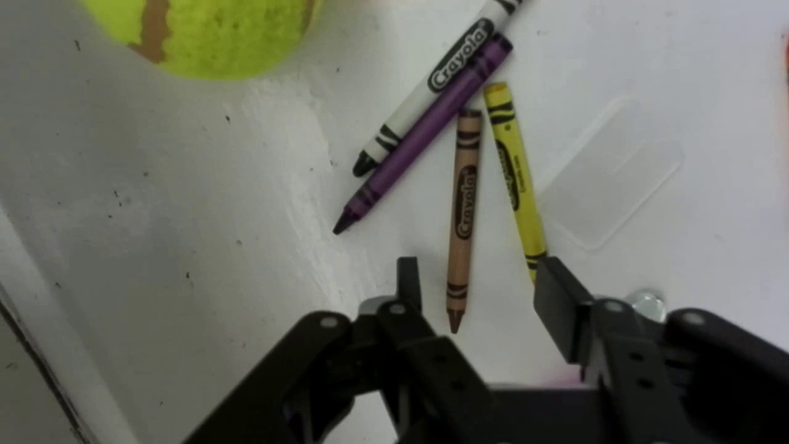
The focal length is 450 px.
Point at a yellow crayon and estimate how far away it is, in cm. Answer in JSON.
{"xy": [519, 190], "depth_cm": 16.5}
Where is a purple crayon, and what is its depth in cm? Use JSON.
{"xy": [425, 130], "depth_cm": 15.7}
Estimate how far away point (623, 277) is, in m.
0.184
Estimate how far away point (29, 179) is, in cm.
16.5
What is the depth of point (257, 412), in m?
0.087
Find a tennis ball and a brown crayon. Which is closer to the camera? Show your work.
Tennis ball: at (216, 37), depth ≈ 10.5 cm
Brown crayon: at (463, 204), depth ≈ 16.7 cm
Comparison: 10.5 < 16.7
Closer: tennis ball
